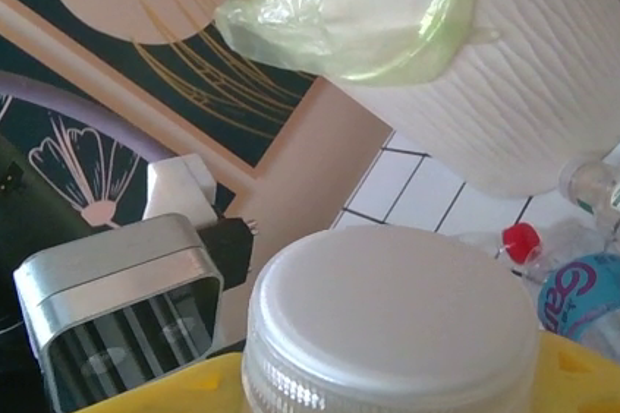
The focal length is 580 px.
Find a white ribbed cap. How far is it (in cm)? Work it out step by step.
Position in the image: (393, 341)
Edge pixels: (249, 324), (530, 383)
Size in pixels = sqrt((530 - 249)^2 + (383 - 324)^2) = 287 px
Actual size ≈ 3.6 cm
Depth = focal length * actual size / size in pixels = 580 * 3.6 / 287 = 7.3 cm
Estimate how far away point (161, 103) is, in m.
0.74
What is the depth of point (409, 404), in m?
0.06
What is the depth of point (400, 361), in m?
0.07
